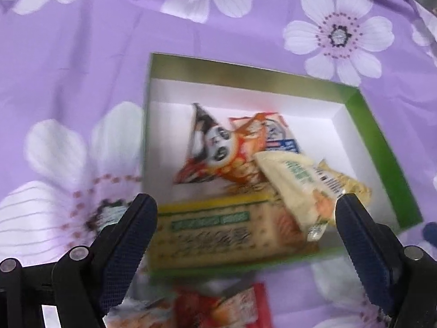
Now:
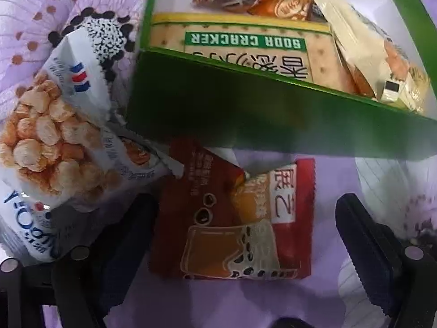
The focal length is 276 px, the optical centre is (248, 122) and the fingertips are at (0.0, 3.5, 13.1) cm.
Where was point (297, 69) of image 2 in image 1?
[244, 236]
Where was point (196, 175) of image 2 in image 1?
[189, 307]
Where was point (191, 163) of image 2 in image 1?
[186, 300]
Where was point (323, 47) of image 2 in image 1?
[261, 213]
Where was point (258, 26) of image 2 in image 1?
[217, 208]
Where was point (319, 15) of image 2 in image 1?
[264, 176]
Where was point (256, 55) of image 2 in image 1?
[216, 232]
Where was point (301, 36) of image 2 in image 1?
[246, 209]
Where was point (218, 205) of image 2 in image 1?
[205, 319]
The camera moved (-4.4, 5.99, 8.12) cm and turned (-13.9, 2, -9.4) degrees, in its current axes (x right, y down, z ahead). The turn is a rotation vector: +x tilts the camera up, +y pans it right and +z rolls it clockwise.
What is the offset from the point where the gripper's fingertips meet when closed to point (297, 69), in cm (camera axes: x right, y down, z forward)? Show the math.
In image 1: (244, 236)
Lens distortion: too large to triangulate
Estimated depth ≈ 13.1 cm
Right of the camera = (x − centre x) × depth ÷ focal length = (297 − 248) × 13.1 ÷ 276 = 2.3 cm
Down from the camera = (y − centre y) × depth ÷ focal length = (69 − 122) × 13.1 ÷ 276 = -2.5 cm
From the fingertips = (right, down, depth) − fingertips = (2.3, -2.5, 13.1) − (0.0, 3.5, 13.1) = (2.3, -6.0, 0.0) cm
Is that point where the fingertips would close? no
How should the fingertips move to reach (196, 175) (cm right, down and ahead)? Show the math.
In image 1: (189, 307)
Lens distortion: too large to triangulate
Estimated depth ≈ 11.1 cm
Right of the camera = (x − centre x) × depth ÷ focal length = (196 − 248) × 11.1 ÷ 276 = -2.1 cm
Down from the camera = (y − centre y) × depth ÷ focal length = (175 − 122) × 11.1 ÷ 276 = 2.1 cm
From the fingertips = (right, down, depth) − fingertips = (-2.1, 2.1, 11.1) − (0.0, 3.5, 13.1) = (-2.1, -1.4, -2.0) cm
Is that point where the fingertips would close? maybe
